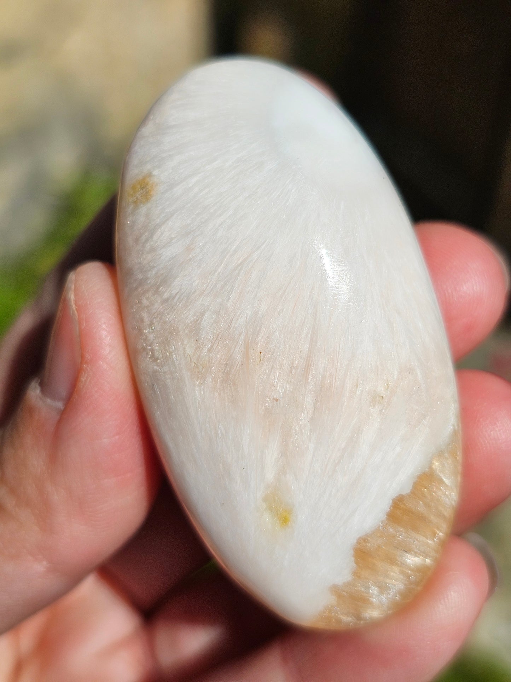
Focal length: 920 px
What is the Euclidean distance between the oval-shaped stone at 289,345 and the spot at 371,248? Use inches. 0.6 inches
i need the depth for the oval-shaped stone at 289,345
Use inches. 4.3 inches
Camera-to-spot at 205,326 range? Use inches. 4.3 inches
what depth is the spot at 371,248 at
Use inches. 4.4 inches
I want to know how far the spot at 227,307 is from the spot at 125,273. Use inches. 0.6 inches
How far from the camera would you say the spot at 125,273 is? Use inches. 4.5 inches
